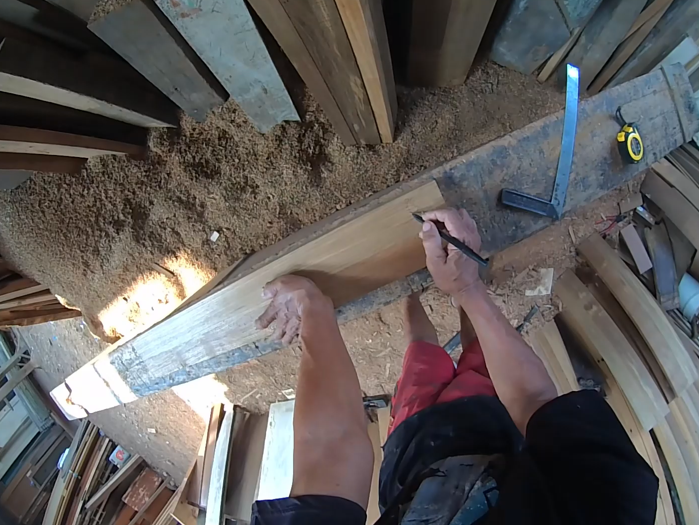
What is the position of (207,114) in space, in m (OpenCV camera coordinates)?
(-0.409, -0.423, 0.743)

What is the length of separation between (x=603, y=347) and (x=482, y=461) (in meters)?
1.029

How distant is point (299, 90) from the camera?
2.347ft

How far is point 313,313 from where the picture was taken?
446mm

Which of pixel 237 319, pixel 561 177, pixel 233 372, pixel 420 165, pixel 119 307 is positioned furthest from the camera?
pixel 233 372

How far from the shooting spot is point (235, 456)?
4.898 ft

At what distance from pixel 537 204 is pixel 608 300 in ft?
3.268

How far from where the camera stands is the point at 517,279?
3.789 ft

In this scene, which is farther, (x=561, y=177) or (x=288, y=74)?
(x=288, y=74)

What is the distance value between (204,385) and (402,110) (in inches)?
71.38

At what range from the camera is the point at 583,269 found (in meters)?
1.093

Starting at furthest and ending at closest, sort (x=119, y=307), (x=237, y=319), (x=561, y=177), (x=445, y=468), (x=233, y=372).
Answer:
(x=233, y=372) → (x=119, y=307) → (x=237, y=319) → (x=561, y=177) → (x=445, y=468)

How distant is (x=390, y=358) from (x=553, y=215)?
1044mm

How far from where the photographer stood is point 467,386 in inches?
24.43

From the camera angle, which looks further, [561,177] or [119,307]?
[119,307]

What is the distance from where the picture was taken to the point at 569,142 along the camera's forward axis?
0.419 m

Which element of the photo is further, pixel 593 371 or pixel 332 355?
pixel 593 371

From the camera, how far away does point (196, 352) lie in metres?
0.603

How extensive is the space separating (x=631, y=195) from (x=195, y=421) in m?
2.916

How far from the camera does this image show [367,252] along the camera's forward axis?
492 millimetres

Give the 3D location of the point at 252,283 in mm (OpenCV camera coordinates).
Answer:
(-176, 38, 539)

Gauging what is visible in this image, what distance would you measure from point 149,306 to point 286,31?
113.6 centimetres

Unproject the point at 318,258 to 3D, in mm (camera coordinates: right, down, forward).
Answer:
(-51, -7, 506)
